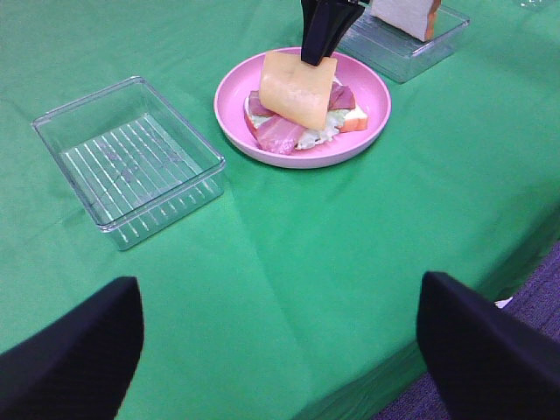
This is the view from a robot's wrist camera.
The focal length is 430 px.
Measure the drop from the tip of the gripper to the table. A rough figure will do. Around 0.24 metres
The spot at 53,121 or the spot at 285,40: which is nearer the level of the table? The spot at 285,40
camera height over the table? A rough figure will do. Around 0.36 metres
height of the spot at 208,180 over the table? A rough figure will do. Around 0.03 metres
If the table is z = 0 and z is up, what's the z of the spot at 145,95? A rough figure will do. Around 0.03 metres
